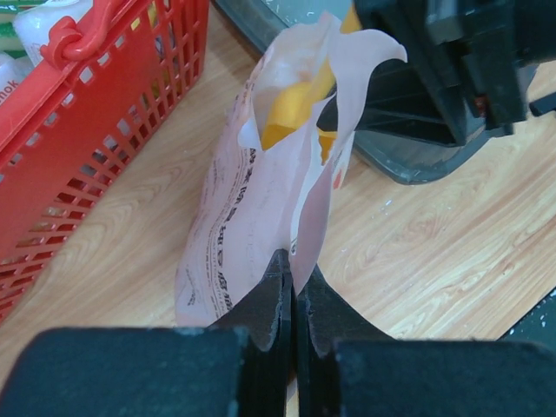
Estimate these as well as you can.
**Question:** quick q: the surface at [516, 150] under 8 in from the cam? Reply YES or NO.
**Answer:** NO

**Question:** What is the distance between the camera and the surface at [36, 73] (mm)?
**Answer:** around 193 mm

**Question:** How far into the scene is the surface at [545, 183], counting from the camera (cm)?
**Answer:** around 46.6 cm

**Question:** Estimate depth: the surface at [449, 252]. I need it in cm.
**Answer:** around 44.4 cm

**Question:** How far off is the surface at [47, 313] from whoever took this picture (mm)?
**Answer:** around 398 mm

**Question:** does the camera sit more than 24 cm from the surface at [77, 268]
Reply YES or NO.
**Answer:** YES

